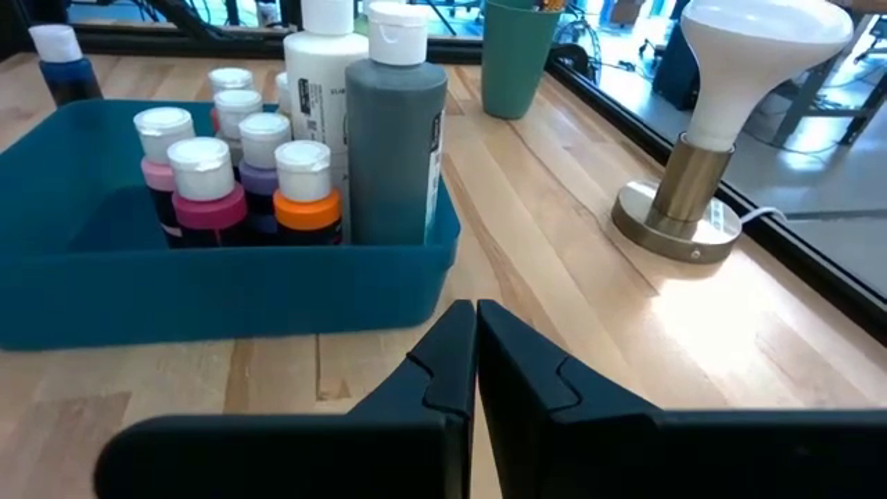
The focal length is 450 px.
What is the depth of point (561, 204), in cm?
39.9
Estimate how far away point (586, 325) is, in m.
0.285
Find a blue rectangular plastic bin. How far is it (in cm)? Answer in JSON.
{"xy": [100, 289], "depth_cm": 20.8}
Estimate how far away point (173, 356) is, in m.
0.238
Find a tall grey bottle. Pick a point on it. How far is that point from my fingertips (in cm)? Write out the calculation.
Where the fingertips would meet: pixel (484, 324), depth ≈ 10.9 cm
Tall grey bottle: pixel (395, 85), depth ≈ 20.3 cm
Ahead = object depth - fingertip depth = 20.3 - 10.9 = 9.4 cm
Right of the fingertips ≈ -3.1 cm
Down from the fingertips ≈ -9.2 cm
Distance = √(ahead² + right² + down²) = √(9.4² + (-3.1)² + (-9.2)²) = 13.5 cm
